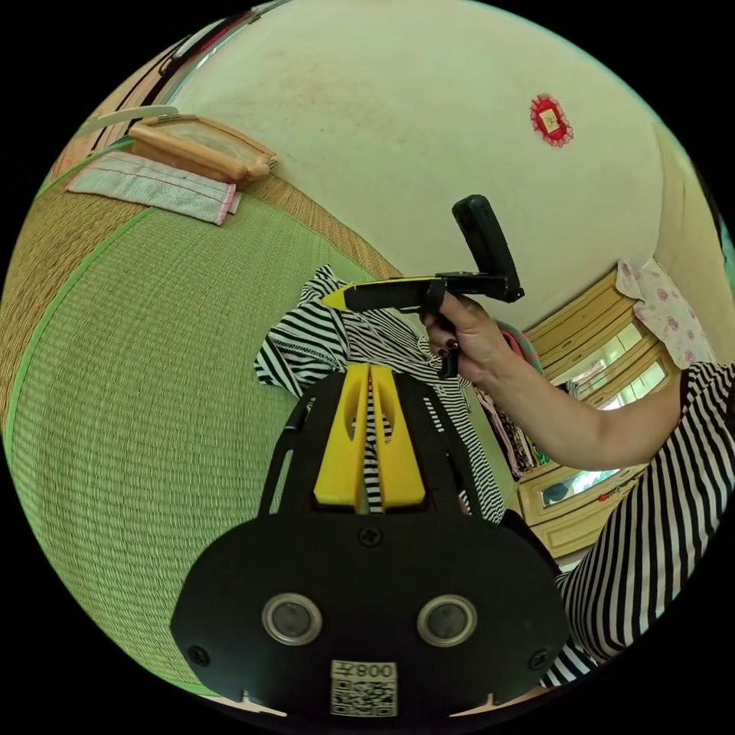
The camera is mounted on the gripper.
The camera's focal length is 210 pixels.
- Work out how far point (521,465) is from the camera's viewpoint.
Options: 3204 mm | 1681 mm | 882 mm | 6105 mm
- 882 mm
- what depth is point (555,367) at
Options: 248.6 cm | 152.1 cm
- 152.1 cm
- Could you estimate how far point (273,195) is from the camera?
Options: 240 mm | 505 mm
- 505 mm
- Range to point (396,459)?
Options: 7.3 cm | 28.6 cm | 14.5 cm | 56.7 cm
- 7.3 cm
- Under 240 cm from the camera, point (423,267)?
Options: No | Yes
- Yes
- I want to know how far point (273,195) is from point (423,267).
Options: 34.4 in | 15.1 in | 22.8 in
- 34.4 in
